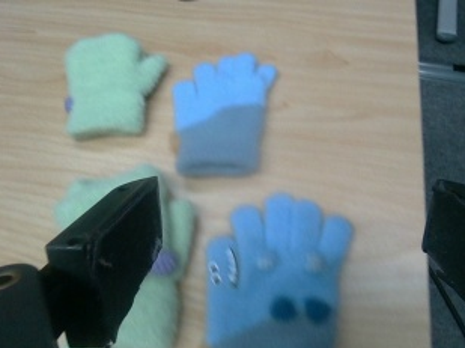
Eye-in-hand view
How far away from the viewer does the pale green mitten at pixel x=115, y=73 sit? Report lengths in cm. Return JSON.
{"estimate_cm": 26.9}
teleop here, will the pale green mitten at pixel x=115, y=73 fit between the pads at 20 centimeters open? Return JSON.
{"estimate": true}
